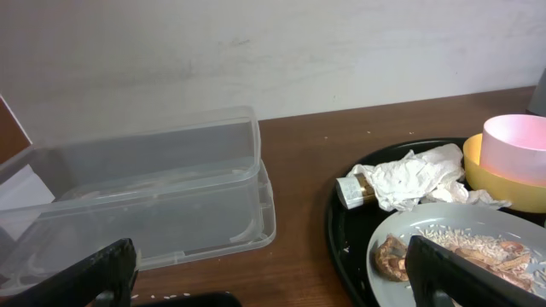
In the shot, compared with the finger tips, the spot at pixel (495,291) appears lower.
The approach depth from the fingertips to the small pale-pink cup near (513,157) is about 18.1 cm.
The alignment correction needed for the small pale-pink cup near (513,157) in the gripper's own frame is 24.5 cm right and 5.4 cm down.
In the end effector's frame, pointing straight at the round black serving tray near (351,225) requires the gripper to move down.
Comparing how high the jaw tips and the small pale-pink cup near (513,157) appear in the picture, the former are lower.
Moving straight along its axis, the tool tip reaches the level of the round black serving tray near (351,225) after 18.3 cm.
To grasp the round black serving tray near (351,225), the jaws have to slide right.
